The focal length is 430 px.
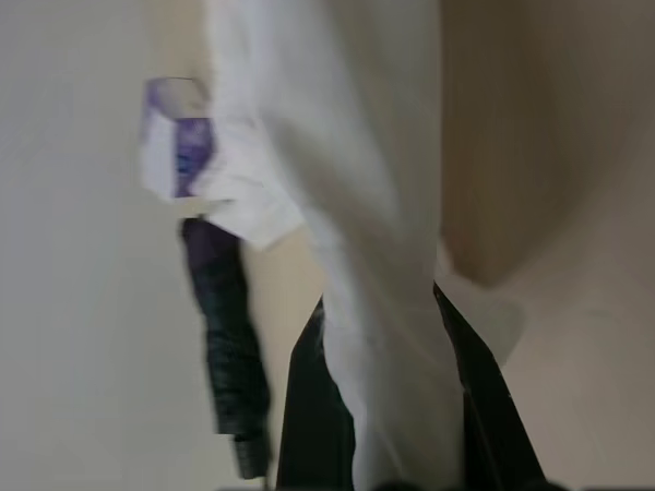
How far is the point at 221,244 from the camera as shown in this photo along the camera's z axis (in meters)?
0.43

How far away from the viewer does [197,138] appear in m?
0.45

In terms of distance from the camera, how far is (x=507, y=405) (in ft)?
0.22

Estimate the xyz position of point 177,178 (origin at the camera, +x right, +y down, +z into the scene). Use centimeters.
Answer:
(-16.9, -7.6, 48.4)

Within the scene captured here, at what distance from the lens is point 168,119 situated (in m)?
0.45

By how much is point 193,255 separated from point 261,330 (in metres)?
0.10

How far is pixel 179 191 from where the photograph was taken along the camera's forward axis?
49.4 centimetres

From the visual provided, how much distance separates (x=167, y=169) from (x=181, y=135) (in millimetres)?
60

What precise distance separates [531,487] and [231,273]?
390mm

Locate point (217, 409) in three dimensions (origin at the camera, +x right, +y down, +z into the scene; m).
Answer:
(-0.108, 0.161, 0.425)

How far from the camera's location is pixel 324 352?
6.9cm

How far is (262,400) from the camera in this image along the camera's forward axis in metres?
0.41

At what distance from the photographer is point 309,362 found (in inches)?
2.69

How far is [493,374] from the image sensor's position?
70mm

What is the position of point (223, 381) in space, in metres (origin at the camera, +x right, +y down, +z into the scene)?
(-0.101, 0.131, 0.418)
